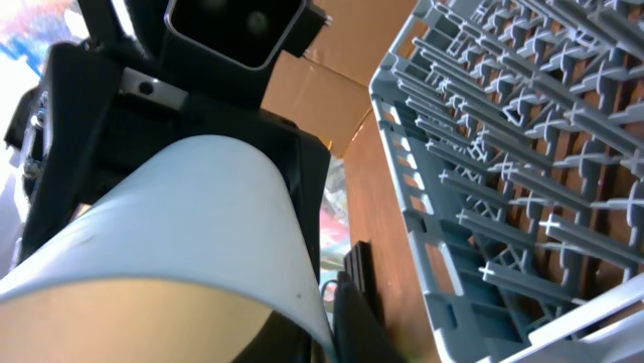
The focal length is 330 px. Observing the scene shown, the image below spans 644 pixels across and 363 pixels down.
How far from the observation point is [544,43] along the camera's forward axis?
35.0cm

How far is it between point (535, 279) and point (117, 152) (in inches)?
11.00

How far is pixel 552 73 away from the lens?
331 millimetres

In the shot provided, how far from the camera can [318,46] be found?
2.331ft

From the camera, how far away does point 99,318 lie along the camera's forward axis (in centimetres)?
9.7

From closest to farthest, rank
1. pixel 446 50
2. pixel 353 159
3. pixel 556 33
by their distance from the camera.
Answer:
pixel 556 33 → pixel 446 50 → pixel 353 159

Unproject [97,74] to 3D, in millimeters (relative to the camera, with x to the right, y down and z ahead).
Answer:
(-75, -36, 109)

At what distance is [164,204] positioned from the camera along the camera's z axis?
0.08 m

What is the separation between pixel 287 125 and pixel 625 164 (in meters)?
0.25

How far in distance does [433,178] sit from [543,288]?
0.18m

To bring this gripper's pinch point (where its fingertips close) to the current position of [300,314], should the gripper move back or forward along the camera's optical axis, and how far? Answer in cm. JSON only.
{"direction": "back", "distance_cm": 2.9}

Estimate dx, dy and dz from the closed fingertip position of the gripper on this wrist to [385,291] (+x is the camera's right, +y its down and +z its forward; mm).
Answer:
(101, 133, 396)

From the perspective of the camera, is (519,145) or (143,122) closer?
(143,122)

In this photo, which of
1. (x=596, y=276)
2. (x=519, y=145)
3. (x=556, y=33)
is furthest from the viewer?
(x=556, y=33)

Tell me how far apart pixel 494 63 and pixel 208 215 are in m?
0.45

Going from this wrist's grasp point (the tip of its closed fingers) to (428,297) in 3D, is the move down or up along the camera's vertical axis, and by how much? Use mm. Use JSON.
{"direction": "down", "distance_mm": 60}

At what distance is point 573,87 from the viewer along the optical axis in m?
0.30

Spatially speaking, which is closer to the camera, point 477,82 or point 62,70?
point 62,70

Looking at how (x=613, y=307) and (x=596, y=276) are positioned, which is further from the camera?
(x=596, y=276)

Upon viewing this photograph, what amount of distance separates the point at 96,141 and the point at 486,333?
288 millimetres

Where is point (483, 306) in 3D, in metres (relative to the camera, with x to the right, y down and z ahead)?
(0.138, 0.106, 0.272)

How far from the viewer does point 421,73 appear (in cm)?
53.5

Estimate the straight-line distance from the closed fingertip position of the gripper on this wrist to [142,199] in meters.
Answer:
0.06

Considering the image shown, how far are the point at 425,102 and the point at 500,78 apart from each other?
4.67 inches

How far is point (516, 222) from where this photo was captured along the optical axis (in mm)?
314

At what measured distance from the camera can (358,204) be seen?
698 mm

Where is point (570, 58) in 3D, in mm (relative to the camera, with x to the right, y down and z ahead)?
(240, -115, 309)
